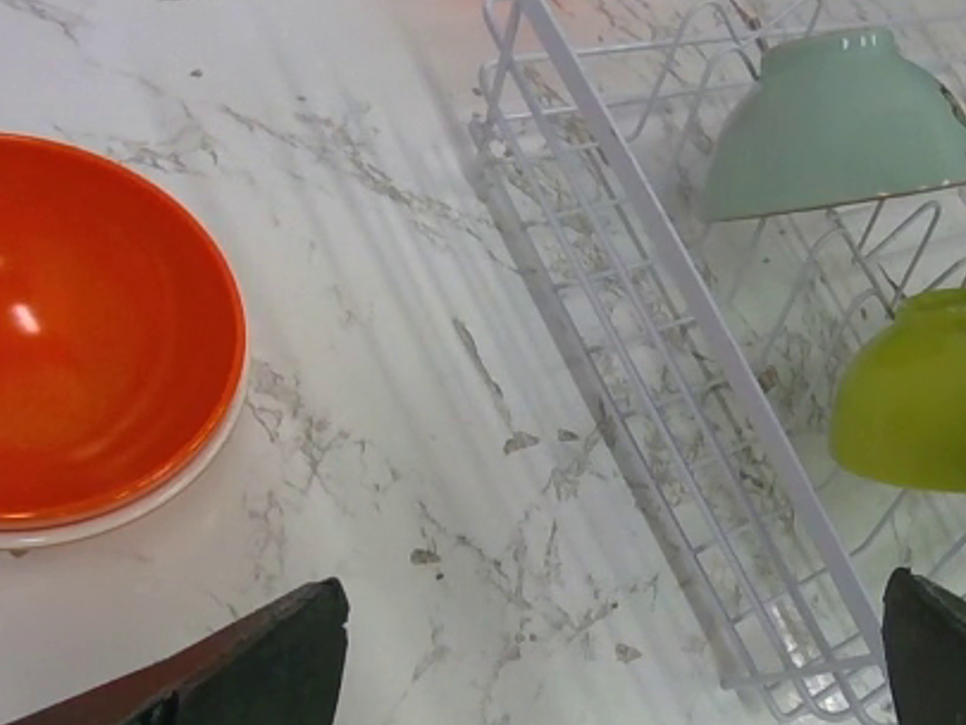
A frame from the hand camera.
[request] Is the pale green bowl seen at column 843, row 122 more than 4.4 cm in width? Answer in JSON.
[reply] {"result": true}
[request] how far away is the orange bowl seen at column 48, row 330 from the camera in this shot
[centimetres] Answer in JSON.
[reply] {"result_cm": 28.5}
